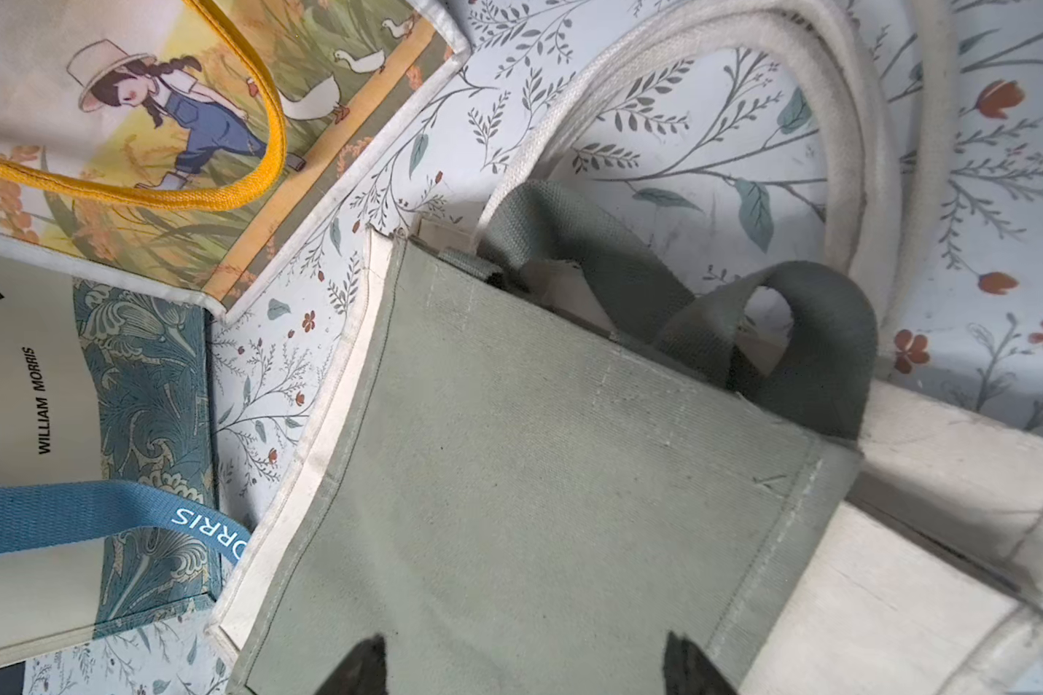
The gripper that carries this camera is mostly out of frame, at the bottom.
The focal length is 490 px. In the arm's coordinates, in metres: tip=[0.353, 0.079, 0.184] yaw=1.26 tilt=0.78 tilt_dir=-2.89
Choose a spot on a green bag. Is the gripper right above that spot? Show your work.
Green bag: at (533, 487)
Going straight down, the gripper lands at: (665, 571)
Gap right in the image ≈ -0.059 m
Gap up in the image ≈ 0.029 m
Image right, in the arm's axes = (cos(yaw), sin(yaw)) = (cos(1.26), sin(1.26)) = (0.306, 0.952)
Image up, in the arm's axes = (-sin(yaw), cos(yaw)) = (-0.952, 0.306)
Move = gap right * image right + gap up * image up = -0.059 * (0.306, 0.952) + 0.029 * (-0.952, 0.306) = (-0.046, -0.047) m
Goal = tip + move = (0.353, 0.079) + (-0.046, -0.047) = (0.307, 0.032) m
Length of the move = sqrt((-0.046)^2 + (-0.047)^2) = 0.066 m
Lined up (within 0.02 m)? 0.066 >= 0.02, so no
